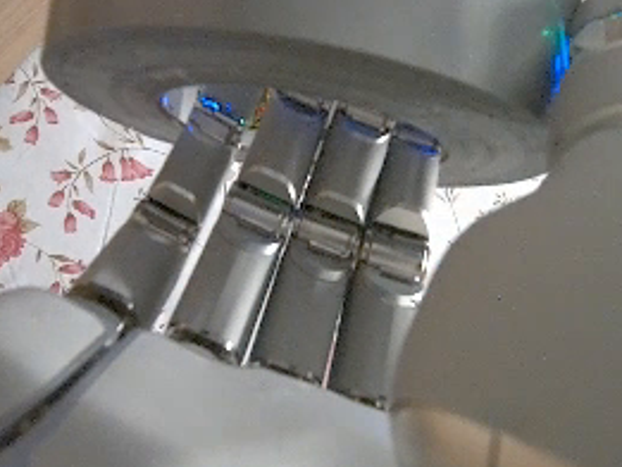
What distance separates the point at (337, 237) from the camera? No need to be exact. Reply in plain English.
From where the picture was taken, the point at (337, 237) is about 12 cm away.
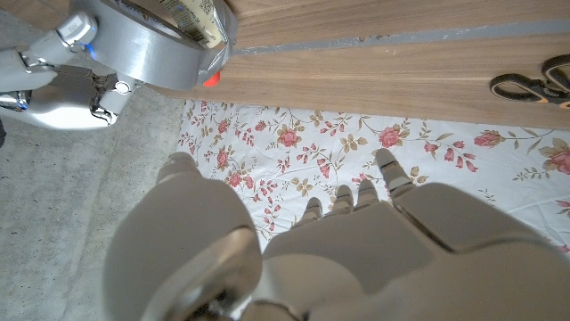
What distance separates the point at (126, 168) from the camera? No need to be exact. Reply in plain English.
From where the picture was taken, the point at (126, 168) is about 83 cm away.
